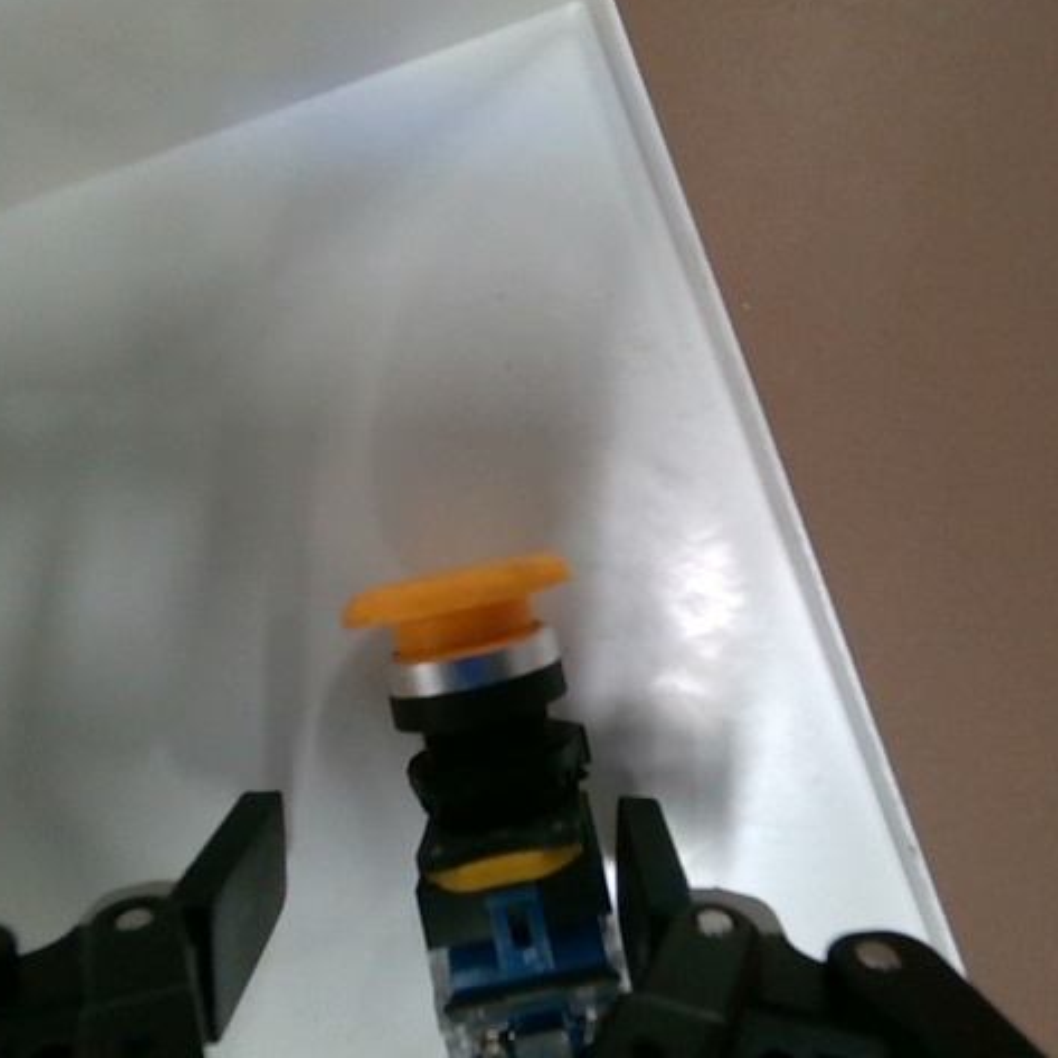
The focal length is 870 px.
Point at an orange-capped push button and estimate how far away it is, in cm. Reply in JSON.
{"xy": [446, 616], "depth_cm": 14.0}
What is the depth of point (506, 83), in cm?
17.0
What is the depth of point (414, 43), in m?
0.17
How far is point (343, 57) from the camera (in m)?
0.16
